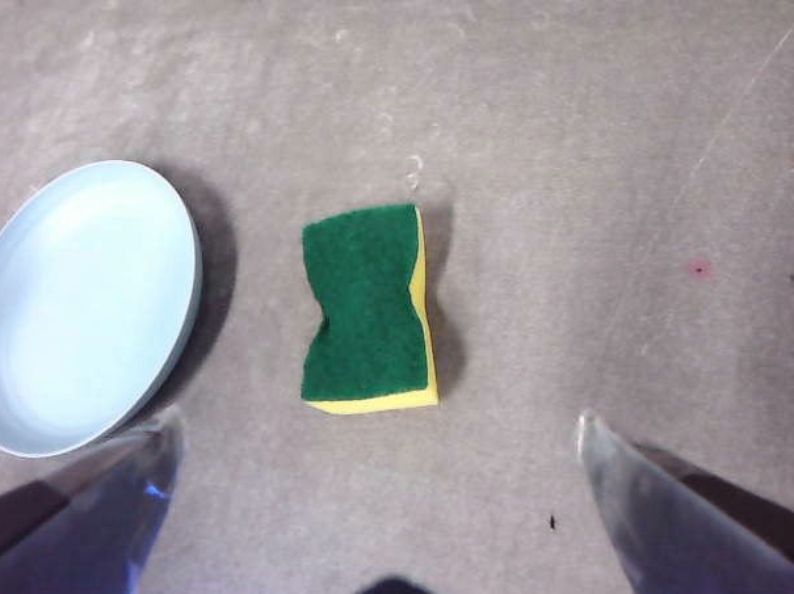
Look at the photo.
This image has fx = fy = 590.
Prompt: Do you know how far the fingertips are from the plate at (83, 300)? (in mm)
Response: The gap between the jaw tips and the plate is about 341 mm.

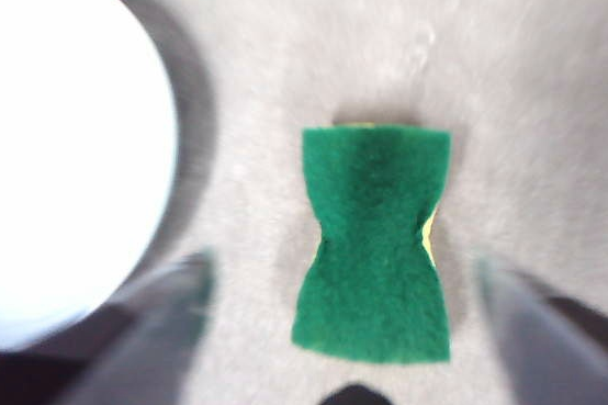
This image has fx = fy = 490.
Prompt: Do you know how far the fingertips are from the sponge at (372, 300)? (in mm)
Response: The gap between the jaw tips and the sponge is about 79 mm.

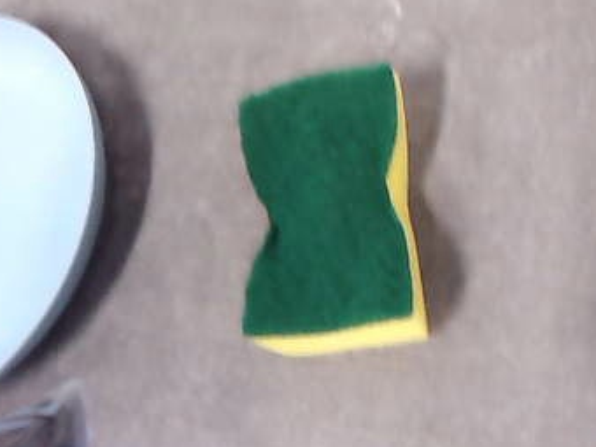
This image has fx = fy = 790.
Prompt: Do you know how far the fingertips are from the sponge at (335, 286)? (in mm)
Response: The gap between the jaw tips and the sponge is about 145 mm.

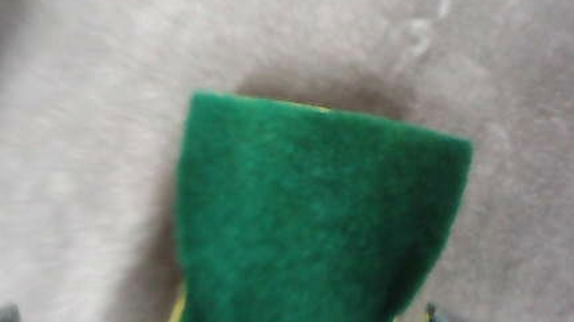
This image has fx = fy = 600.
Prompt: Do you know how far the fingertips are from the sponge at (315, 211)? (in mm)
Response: The gap between the jaw tips and the sponge is about 32 mm.

